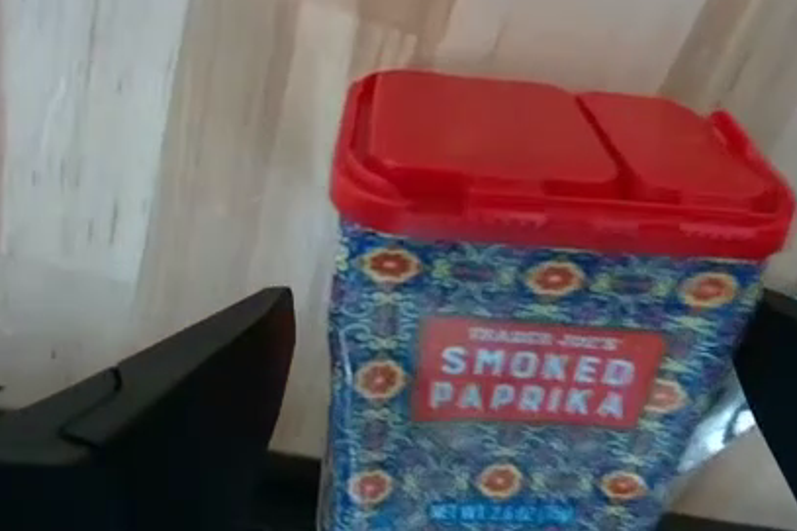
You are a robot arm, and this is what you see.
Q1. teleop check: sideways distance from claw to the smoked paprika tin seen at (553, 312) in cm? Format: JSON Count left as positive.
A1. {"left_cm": -0.4}

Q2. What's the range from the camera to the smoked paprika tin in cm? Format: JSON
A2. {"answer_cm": 8.9}

